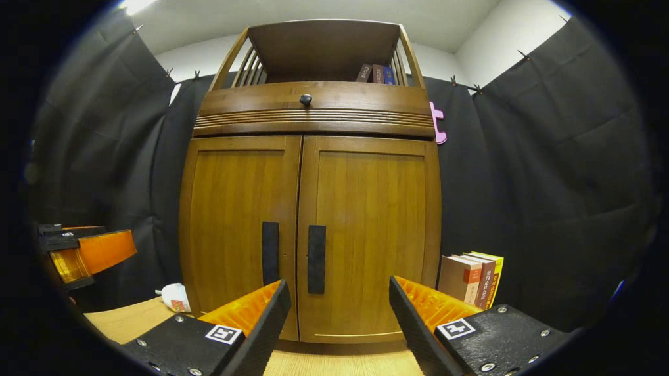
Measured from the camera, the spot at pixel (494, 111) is 92.5 cm away.
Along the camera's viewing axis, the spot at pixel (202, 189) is 39.5 cm out.
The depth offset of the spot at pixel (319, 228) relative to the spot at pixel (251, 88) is -6.4 cm.
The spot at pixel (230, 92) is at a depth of 43.9 cm.
